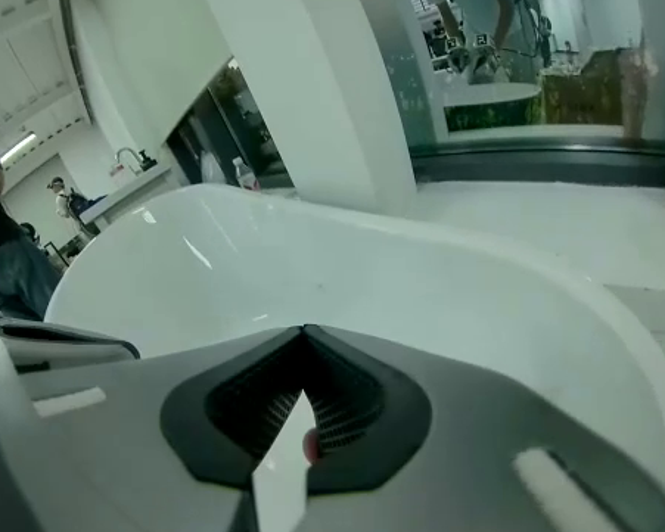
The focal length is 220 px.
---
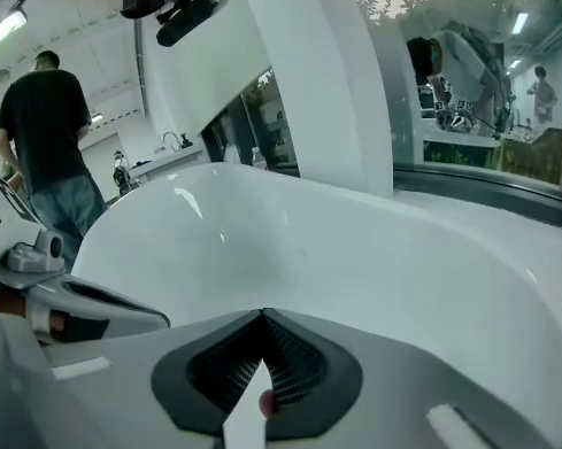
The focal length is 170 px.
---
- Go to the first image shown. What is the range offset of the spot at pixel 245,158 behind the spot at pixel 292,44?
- 88.5cm
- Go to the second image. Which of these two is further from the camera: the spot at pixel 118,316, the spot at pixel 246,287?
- the spot at pixel 246,287
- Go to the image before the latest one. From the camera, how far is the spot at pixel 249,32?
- 24.0cm
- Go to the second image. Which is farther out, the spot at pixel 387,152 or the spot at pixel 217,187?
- the spot at pixel 217,187
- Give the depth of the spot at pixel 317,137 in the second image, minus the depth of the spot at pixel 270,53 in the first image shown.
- 13.5cm
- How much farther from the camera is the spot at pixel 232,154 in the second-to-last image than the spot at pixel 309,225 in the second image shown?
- 63.5cm
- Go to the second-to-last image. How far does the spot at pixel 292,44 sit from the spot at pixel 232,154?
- 102.9cm
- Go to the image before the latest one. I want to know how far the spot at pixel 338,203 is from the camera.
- 44.9cm
